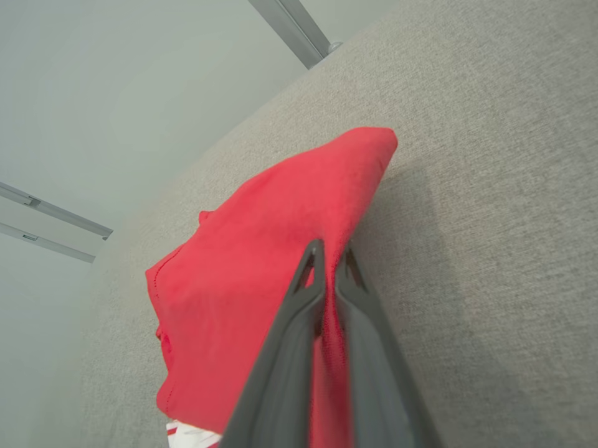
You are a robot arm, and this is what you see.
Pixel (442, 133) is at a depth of 17 centimetres.
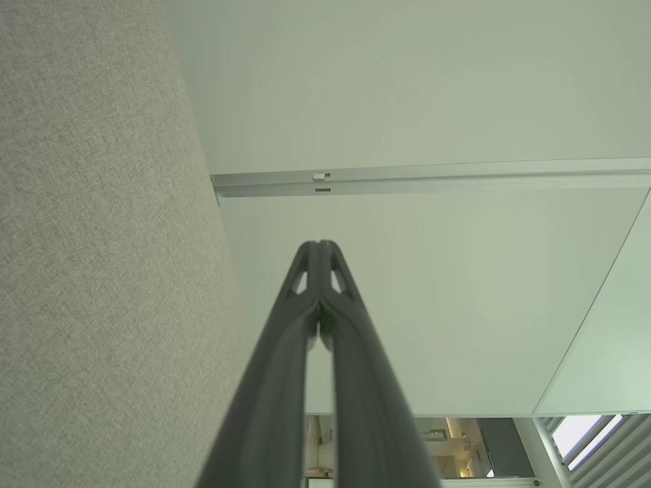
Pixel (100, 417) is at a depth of 20 centimetres.
